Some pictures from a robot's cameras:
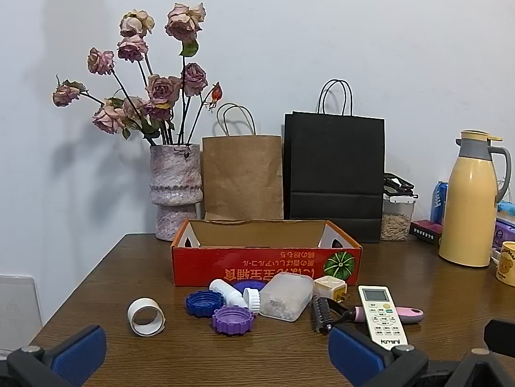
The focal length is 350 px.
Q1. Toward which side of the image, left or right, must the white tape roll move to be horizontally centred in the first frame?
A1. right

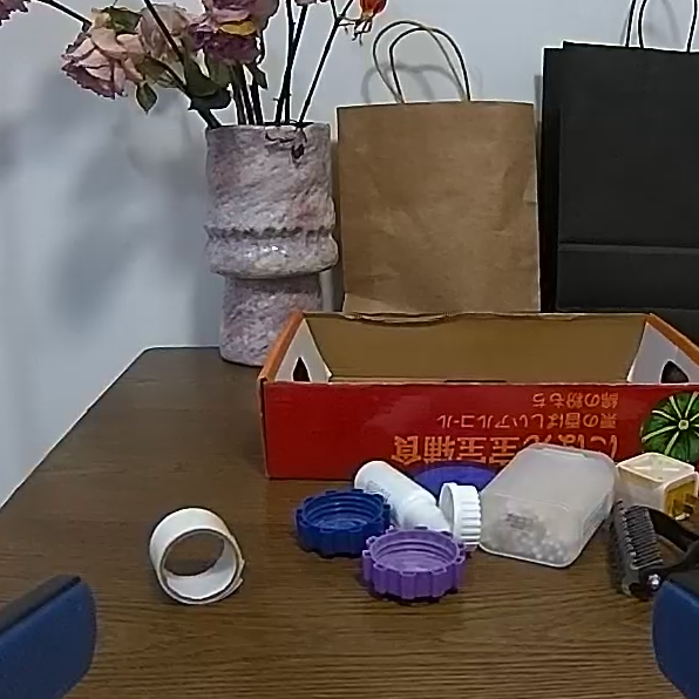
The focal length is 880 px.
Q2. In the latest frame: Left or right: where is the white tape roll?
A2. left

